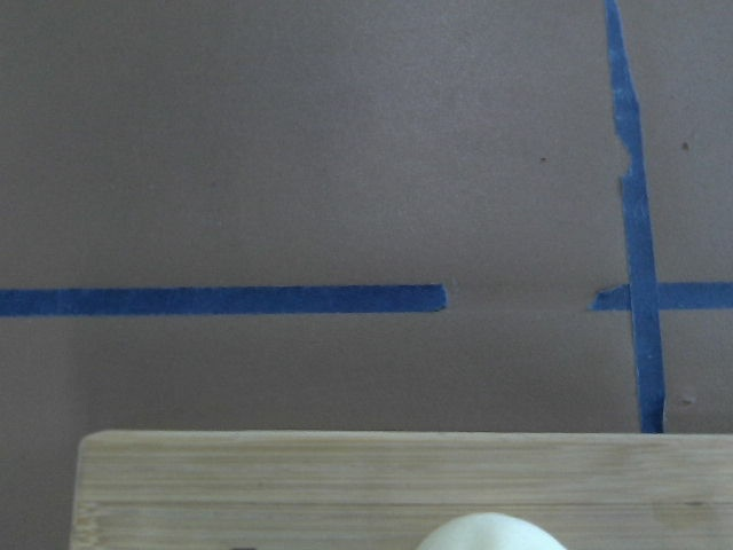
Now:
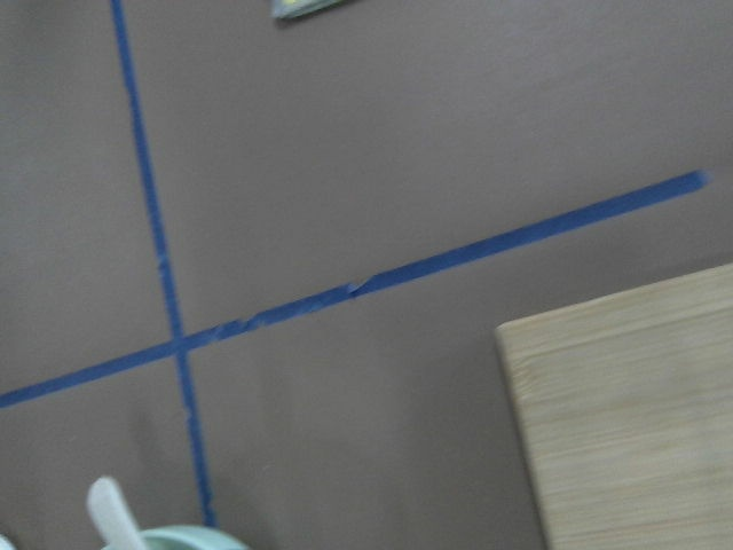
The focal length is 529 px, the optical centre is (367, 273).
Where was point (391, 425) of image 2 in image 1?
out of view
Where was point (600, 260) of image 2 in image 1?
[279, 371]
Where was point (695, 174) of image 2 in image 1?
[434, 290]
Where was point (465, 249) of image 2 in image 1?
[95, 295]
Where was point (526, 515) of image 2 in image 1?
out of view
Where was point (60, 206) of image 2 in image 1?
out of view
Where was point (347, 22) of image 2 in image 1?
out of view
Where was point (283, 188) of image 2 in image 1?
out of view
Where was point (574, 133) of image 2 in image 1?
[305, 178]
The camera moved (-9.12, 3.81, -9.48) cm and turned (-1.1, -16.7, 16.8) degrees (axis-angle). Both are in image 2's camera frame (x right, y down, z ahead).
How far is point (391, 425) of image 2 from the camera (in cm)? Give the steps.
In image 1: out of view, so can't triangulate
Estimated depth ≈ 31.0 cm
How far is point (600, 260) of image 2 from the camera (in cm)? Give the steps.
In image 1: (279, 371)
Lens distortion: small
Without the rotation = (279, 371) rotated by (1.1, 16.7, -16.8) degrees = (463, 359)
Disparity in x = 463 − 600 = -137 px
Pixels from centre = 463 − 367 = 96 px
Depth = (focal length × move right − pixels from centre × move ahead) / disparity = (529 × (-9.12) − 96 × (-9.48)) / (-137) = (-4824.48 − (-910.08)) / (-137) = -3914.4 / (-137) = 28.6 cm
